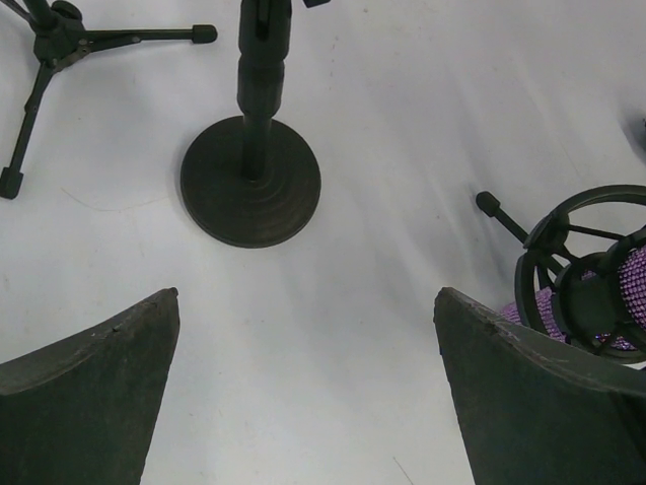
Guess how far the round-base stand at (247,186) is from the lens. 33.2 cm
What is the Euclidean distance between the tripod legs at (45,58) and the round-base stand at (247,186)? 17.7 cm
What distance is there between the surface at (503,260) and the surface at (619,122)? 21.1 cm
